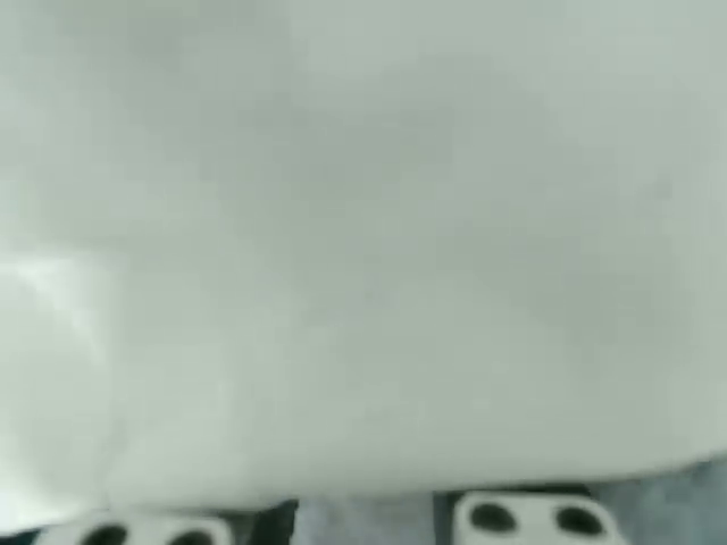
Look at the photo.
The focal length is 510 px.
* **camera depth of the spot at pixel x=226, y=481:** 115 millimeters
